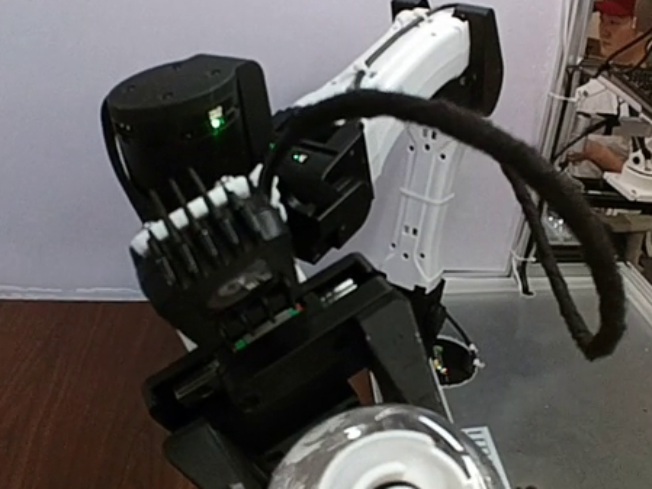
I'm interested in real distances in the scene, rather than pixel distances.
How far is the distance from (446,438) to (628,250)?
1.479 m

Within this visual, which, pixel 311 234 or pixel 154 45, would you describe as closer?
pixel 311 234

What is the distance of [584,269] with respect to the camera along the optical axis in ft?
2.765

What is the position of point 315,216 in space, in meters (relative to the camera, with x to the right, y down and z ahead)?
(-0.005, -0.014, 0.255)

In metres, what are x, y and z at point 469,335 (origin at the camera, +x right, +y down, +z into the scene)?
(0.208, 0.133, 0.679)

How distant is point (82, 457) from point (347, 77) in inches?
19.25

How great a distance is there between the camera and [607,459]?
0.475 m

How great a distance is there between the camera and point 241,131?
204 millimetres

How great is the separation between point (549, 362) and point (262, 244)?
640mm

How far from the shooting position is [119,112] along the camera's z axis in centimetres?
17.6

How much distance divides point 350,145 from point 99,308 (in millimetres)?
600

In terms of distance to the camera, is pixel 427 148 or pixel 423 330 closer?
pixel 427 148

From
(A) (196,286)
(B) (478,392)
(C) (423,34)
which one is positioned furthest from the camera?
(B) (478,392)

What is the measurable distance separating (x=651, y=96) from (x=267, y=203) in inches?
26.67

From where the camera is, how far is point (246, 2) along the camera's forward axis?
58.5 cm

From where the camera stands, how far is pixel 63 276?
77.4cm

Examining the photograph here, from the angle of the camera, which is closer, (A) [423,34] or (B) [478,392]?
(A) [423,34]

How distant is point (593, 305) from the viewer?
73.8 centimetres

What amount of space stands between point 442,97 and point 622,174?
100.3cm

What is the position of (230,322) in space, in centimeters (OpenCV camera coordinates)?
(-2.9, 2.4, 14.6)

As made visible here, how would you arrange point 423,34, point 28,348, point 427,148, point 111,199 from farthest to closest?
point 111,199 > point 28,348 > point 427,148 > point 423,34

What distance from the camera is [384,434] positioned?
8.2 cm

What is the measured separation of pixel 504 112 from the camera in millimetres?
673
